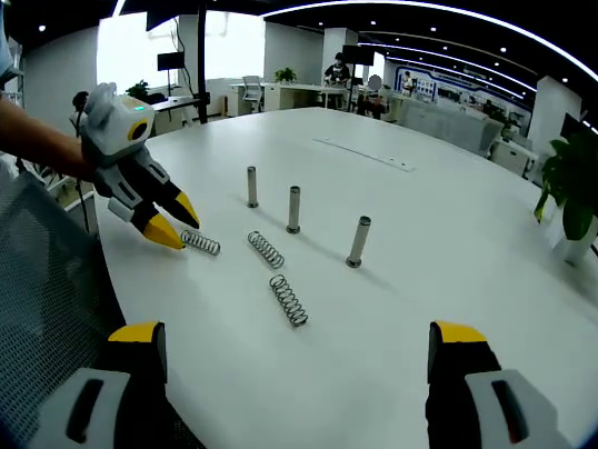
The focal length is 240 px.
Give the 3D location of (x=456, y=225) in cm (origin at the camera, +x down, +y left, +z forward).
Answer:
(0.3, -25.9, 32.4)

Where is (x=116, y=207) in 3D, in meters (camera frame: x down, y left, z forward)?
(-0.016, 0.188, 0.188)

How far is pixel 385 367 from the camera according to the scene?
0.504 feet

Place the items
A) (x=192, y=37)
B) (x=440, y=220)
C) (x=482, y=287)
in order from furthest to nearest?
1. (x=192, y=37)
2. (x=440, y=220)
3. (x=482, y=287)

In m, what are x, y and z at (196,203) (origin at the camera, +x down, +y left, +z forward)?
(-0.030, 0.156, 0.331)

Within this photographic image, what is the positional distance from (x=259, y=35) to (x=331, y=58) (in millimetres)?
1835

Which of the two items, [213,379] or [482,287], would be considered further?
[482,287]

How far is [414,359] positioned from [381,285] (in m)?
0.09

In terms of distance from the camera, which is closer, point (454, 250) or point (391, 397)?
point (391, 397)

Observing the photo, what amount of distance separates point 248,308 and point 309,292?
5.9cm

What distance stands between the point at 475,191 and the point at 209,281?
0.58 m

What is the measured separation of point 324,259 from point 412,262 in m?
0.11

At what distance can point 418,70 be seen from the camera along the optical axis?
4.93 meters

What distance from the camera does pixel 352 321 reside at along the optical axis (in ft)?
0.63

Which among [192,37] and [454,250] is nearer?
[454,250]

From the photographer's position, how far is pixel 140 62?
8.638 feet

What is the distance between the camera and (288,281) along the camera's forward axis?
0.23 meters

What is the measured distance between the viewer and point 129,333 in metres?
0.07

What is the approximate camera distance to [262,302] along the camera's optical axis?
203mm

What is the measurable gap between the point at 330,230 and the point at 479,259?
22.2 cm

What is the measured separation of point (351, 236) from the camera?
11.42 inches

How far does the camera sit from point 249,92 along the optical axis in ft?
12.64

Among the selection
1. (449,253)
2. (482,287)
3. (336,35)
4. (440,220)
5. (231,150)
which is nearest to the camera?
(482,287)
